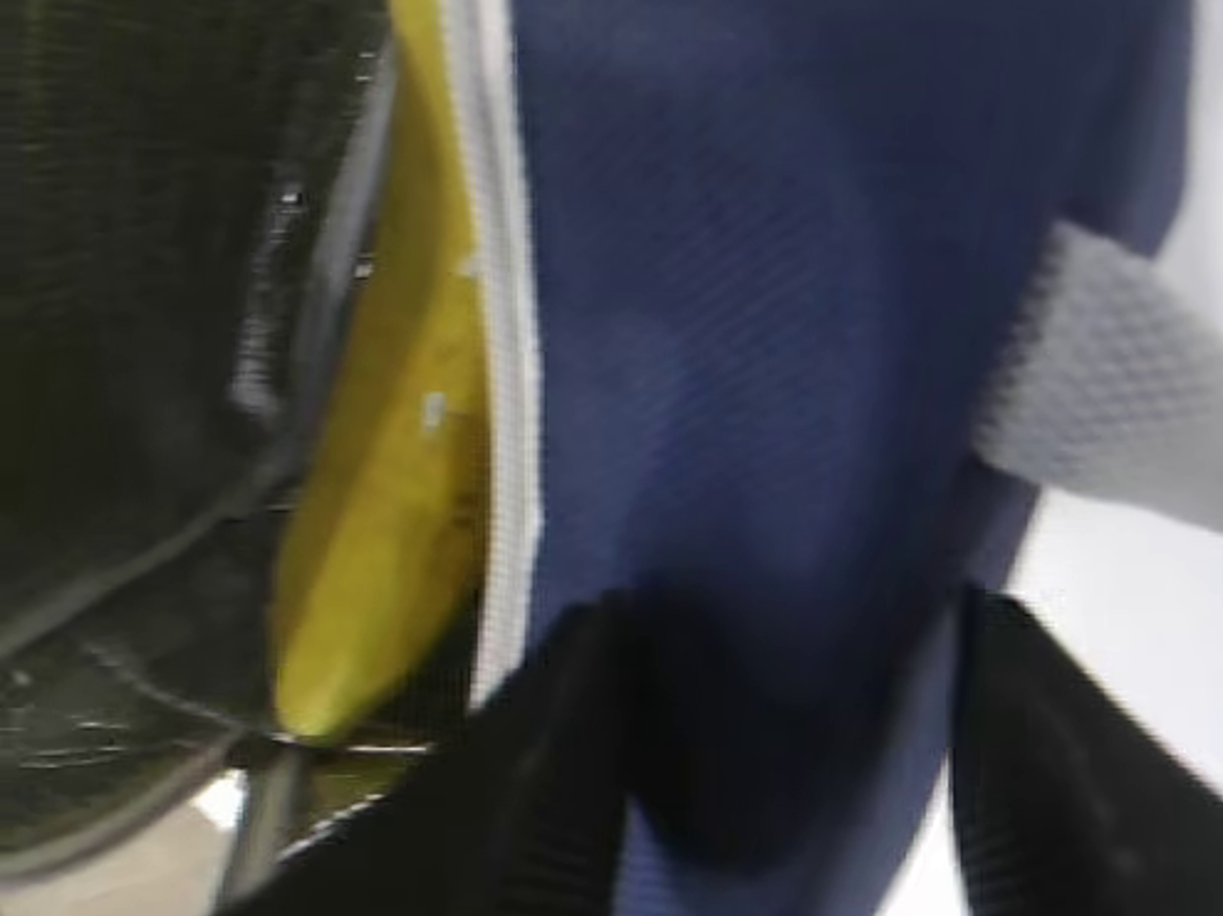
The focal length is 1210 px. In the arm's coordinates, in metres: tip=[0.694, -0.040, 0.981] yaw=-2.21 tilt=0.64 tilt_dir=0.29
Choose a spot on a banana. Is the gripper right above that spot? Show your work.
Banana: at (394, 471)
Going straight down, the gripper lands at: (780, 680)
Error right in the picture ≈ -0.134 m
Error up in the picture ≈ 0.009 m
Picture right, in the arm's axes = (cos(yaw), sin(yaw)) = (cos(-2.21), sin(-2.21)) = (-0.597, -0.803)
Picture up, in the arm's axes = (-sin(yaw), cos(yaw)) = (0.803, -0.597)
Move = error right * picture right + error up * picture up = -0.134 * (-0.597, -0.803) + 0.009 * (0.803, -0.597) = (0.087, 0.102) m
Target = tip + move = (0.694, -0.040) + (0.087, 0.102) = (0.781, 0.062) m
Distance to move = sqrt(0.087^2 + 0.102^2) = 0.134 m
Lined up (within 0.02 m)? 0.134 >= 0.02, so no
